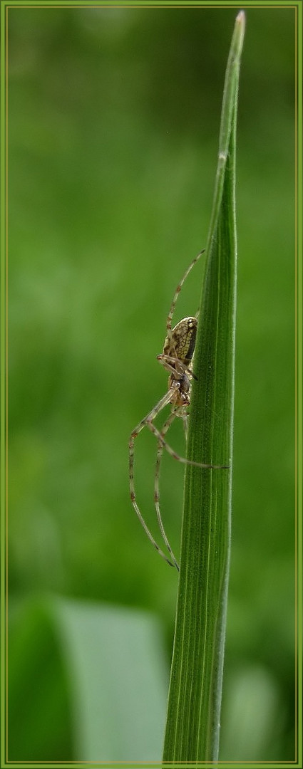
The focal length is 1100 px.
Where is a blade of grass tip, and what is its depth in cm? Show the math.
Position in the image: (206, 485)
Edge pixels: (189, 760), (238, 17)
Apparent size = √((238 - 189)² + (760 - 17)²) = 745 px
Real size ≈ 7.6 cm
Depth = focal length · real size / apparent size = 1100 · 7.6 / 745 = 11.2 cm
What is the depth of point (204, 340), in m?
0.112
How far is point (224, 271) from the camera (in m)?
0.110
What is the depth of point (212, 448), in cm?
11.3
